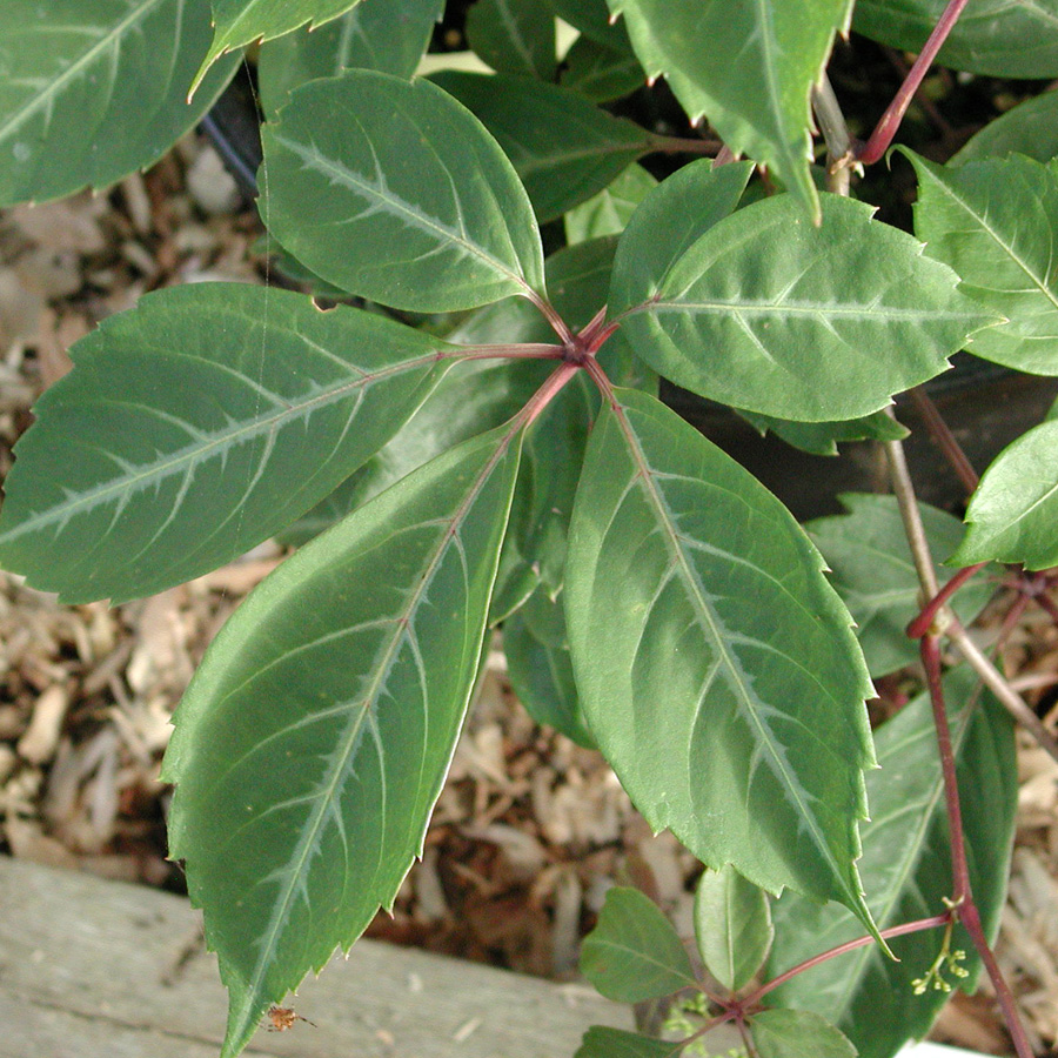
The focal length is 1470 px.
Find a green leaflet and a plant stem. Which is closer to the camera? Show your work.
Green leaflet: at (715, 658), depth ≈ 21.6 cm
Plant stem: at (948, 771), depth ≈ 25.3 cm
Comparison: 21.6 < 25.3
Closer: green leaflet
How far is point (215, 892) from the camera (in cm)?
21.6
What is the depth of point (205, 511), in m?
0.22
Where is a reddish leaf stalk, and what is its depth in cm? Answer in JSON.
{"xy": [845, 949], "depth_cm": 25.3}
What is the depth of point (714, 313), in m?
0.21
